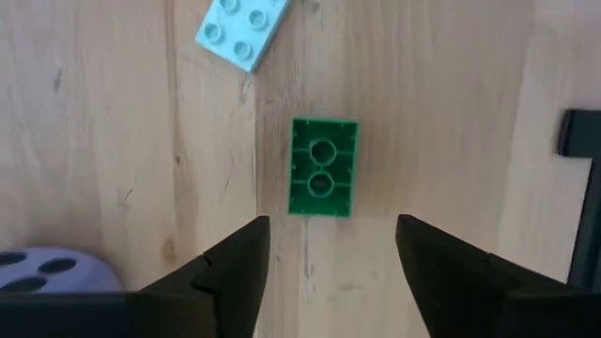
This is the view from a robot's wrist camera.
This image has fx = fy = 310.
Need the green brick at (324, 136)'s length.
0.047 meters
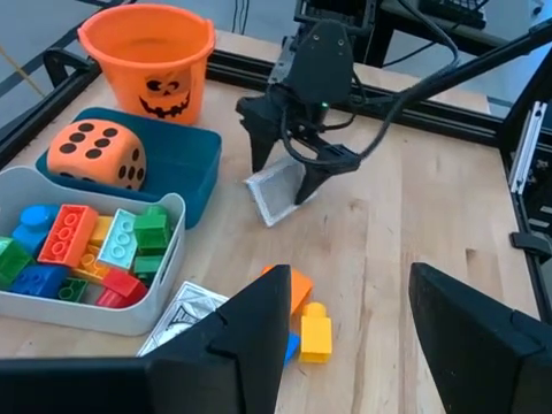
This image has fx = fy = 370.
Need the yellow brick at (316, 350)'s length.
0.060 meters
